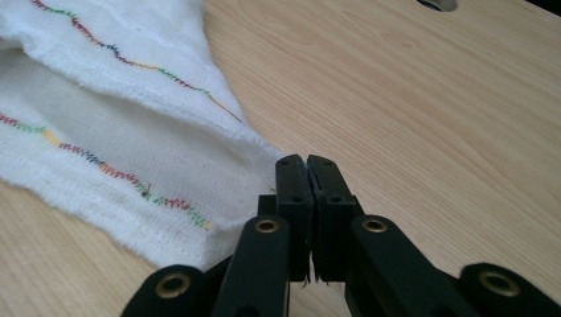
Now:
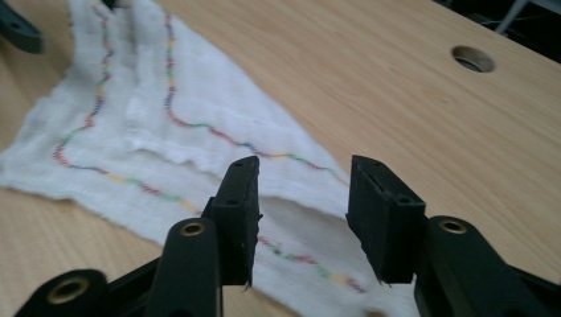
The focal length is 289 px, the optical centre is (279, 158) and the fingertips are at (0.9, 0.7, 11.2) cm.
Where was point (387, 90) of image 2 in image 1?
[342, 36]
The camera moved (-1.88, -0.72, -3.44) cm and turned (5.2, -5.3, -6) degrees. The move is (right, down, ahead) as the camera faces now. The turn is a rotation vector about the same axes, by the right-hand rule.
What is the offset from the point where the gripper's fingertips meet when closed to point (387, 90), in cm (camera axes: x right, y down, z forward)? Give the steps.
Match in image 1: (342, 36)
Lens distortion: small
With the camera's turn undone = (342, 36) rotated by (-5.2, 5.3, 6) degrees = (379, 72)
Shift in y = 72 - 90 = -18 px
Pixels from centre = 72 - 158 = -86 px
Depth = (focal length × move down - pixels from centre × move ahead) / shift = (289 × (-0.72) - (-86) × (-3.44)) / (-18) = (-208.08 - 295.84) / (-18) = -503.92 / (-18) = 28.0 cm
Right of the camera = (x - centre x) × depth / focal length = (387 - 279) × 28.0 / 289 = 10.5 cm
Down from the camera = (y - centre y) × depth / focal length = (90 - 158) × 28.0 / 289 = -6.6 cm
Offset = (right, down, depth) - fingertips = (10.5, -6.6, 28.0) - (0.9, 0.7, 11.2) = (9.6, -7.3, 16.8) cm
Between the fingers? no
